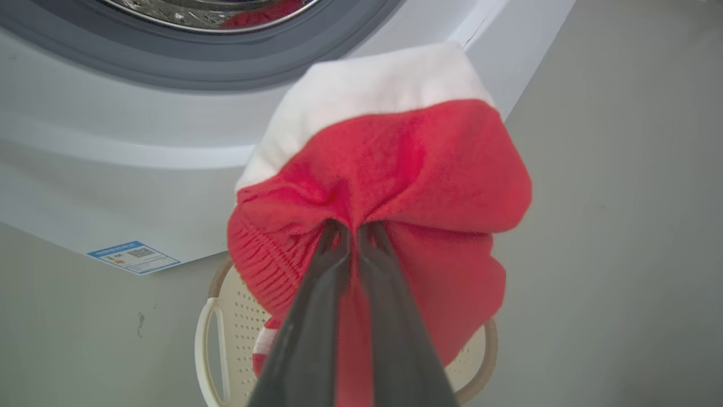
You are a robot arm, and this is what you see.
Q1. Which has the larger distance to the camera, the spot at pixel (x=69, y=118) or the spot at pixel (x=148, y=362)?
A1. spot at pixel (x=148, y=362)

Q2. Which has the larger distance to the camera, the spot at pixel (x=91, y=191) or the spot at pixel (x=595, y=74)?
A2. spot at pixel (x=595, y=74)

Q3. Which has the larger distance to the camera, the spot at pixel (x=667, y=203) or the spot at pixel (x=578, y=329)?
A3. spot at pixel (x=667, y=203)

Q4. Judging from the image, how far is the spot at pixel (x=595, y=74) from the spot at pixel (x=134, y=299), in centimeters? Round it. Digits only.
A4. 115

Q5. Taking depth into account, what's the distance between the spot at pixel (x=667, y=203) and the spot at pixel (x=91, y=191), in centimeters? Round it. Digits only.
A5. 89

